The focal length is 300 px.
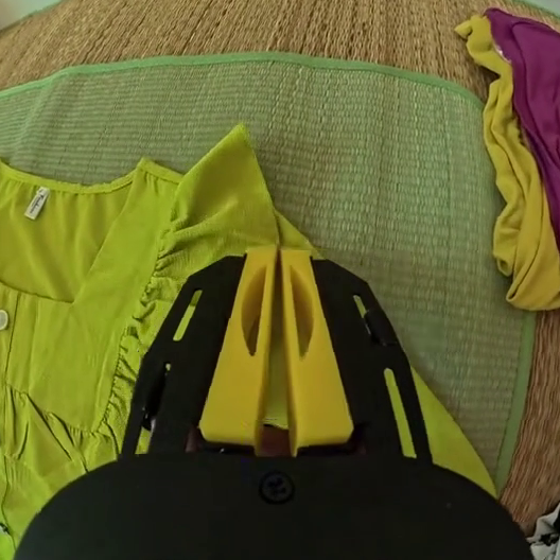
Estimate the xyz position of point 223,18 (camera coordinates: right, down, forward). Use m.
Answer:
(-0.057, -0.256, 0.220)

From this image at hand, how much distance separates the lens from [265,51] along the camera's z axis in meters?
0.20

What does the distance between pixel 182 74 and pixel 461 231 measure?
0.25 meters

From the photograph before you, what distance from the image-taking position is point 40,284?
0.630 feet

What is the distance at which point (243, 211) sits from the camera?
0.17 metres

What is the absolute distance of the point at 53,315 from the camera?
18.5cm

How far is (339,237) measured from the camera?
0.557ft

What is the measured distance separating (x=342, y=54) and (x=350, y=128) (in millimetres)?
87

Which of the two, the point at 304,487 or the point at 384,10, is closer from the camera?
the point at 304,487

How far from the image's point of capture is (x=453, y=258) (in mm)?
158

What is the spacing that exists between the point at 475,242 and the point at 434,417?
105 mm

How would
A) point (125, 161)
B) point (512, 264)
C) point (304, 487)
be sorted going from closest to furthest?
point (304, 487), point (512, 264), point (125, 161)

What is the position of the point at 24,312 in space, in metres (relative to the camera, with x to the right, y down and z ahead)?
(-0.207, 0.030, 0.189)

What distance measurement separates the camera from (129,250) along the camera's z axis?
18.5 cm

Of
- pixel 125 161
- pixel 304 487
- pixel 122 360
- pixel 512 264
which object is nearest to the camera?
pixel 304 487

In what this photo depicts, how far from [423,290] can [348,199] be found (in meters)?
0.07

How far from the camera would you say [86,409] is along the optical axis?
6.66 inches

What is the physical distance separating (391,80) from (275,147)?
4.30 inches

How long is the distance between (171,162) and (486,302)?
0.23 metres

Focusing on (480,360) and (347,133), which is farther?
(347,133)

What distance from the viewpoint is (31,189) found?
0.679 ft

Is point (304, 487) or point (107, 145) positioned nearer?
point (304, 487)

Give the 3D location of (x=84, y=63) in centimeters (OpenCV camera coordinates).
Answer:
(-22.0, -23.7, 23.2)
